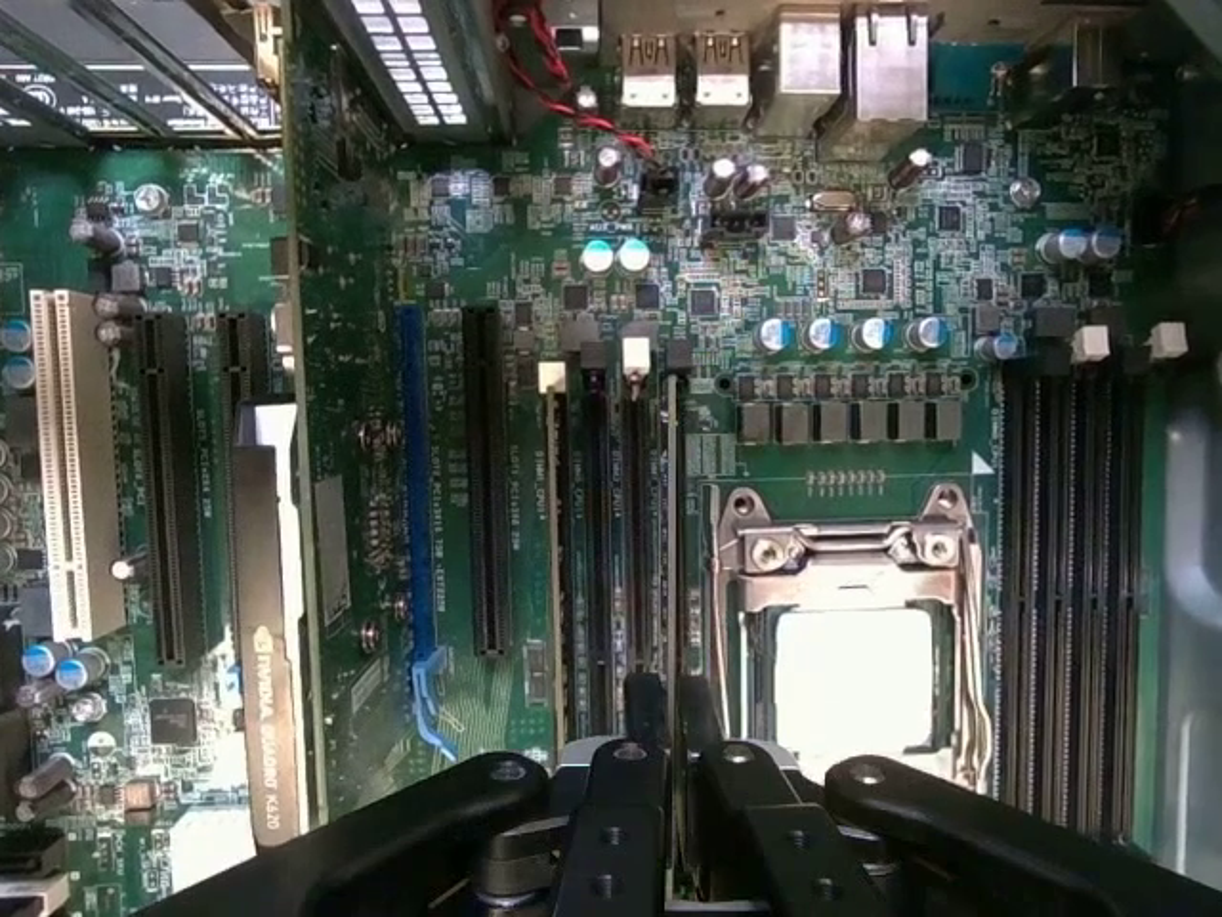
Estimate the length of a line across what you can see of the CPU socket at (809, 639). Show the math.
Real size: about 7.3 cm
Edges: (713, 641), (982, 636)
Apparent size = sqrt((982 - 713)^2 + (641 - 636)^2) = 269 px
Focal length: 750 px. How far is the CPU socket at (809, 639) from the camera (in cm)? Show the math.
Distance = focal length * real size / apparent size = 750 * 7.3 / 269 = 20.4 cm
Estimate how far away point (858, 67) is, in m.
0.167
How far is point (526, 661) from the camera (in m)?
0.203
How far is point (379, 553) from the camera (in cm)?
16.4
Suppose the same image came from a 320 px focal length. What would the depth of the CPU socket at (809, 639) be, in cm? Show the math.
Distance = focal length * real size / apparent size = 320 * 7.3 / 269 = 8.7 cm
